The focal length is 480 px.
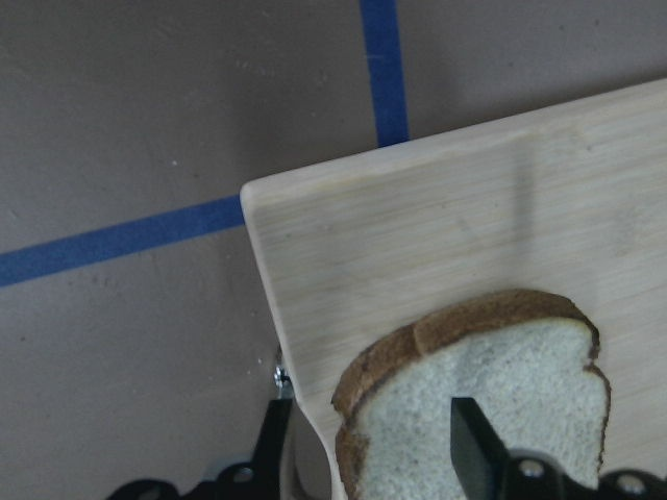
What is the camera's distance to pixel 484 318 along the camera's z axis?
154 mm

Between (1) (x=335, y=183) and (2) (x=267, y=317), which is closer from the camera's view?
(1) (x=335, y=183)

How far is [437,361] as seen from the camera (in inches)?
6.05

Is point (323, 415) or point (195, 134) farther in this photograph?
point (323, 415)

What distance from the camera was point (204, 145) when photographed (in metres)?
0.134

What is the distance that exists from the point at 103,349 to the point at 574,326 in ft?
0.503

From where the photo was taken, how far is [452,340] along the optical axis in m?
0.152

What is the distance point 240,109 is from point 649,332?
17.7cm

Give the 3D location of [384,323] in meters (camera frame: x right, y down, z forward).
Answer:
(0.016, 0.024, 0.158)

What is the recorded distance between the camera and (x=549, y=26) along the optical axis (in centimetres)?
14.1

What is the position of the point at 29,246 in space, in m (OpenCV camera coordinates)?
(-0.086, -0.001, 0.136)

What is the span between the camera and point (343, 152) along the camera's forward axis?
0.472 ft

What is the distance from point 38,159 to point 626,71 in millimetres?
175

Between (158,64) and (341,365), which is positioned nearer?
(158,64)

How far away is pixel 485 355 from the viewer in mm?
158

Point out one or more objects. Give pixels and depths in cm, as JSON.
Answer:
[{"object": "bread", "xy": [499, 364], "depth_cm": 16.2}]

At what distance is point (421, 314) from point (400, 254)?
2.5 centimetres

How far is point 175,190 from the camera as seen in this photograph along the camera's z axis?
5.43 inches
